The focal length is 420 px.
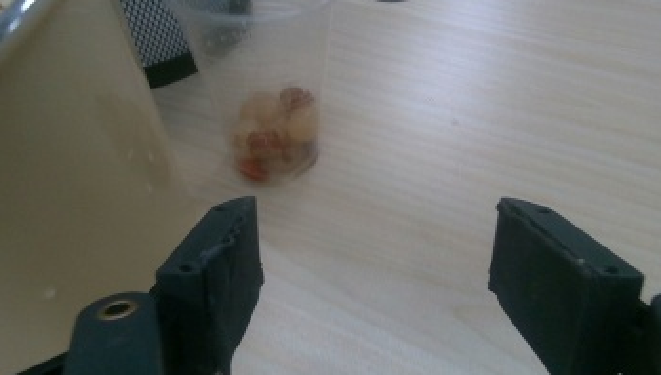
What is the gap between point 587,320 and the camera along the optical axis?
66mm

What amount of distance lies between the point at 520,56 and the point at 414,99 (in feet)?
0.31

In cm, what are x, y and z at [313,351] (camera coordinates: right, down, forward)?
(-0.7, 6.7, 16.8)

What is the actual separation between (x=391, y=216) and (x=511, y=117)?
0.11 metres

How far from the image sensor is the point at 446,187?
22.0cm

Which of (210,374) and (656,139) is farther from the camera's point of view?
(656,139)

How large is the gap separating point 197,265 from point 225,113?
0.14 metres

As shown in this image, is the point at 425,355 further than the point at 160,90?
No

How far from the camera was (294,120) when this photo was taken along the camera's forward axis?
200mm

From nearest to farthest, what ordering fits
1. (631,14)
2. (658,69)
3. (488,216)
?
(488,216) → (658,69) → (631,14)

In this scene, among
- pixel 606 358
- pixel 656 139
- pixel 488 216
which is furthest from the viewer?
pixel 656 139

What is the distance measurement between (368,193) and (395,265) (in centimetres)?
4.4

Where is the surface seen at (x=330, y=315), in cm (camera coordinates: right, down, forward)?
(0.0, 5.5, 17.7)

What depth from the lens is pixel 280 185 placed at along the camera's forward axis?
22.3 centimetres

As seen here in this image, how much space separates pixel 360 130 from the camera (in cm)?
24.9

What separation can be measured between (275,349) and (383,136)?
0.443 feet

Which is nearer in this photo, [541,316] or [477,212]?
[541,316]

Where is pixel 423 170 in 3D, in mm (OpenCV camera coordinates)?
(52, -9, 228)

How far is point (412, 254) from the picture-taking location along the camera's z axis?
195mm

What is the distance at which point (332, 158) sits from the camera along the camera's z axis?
0.770ft

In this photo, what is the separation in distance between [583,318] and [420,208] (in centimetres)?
14.7

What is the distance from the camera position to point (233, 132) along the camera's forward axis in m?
0.20

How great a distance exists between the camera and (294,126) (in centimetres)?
20.3
